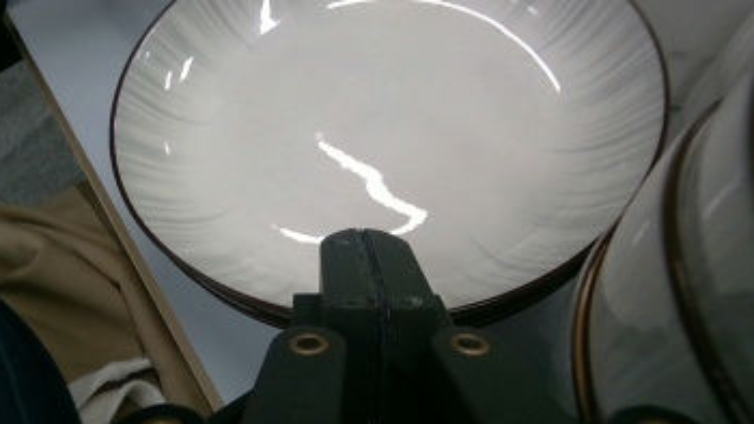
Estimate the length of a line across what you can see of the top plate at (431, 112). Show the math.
Actual size ≈ 17.2 cm
Opposite edges: (113, 150), (655, 150)
Size in the image = 655 - 113 = 542 px
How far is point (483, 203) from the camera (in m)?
0.167
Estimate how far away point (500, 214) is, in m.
0.163
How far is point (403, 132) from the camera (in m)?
0.190
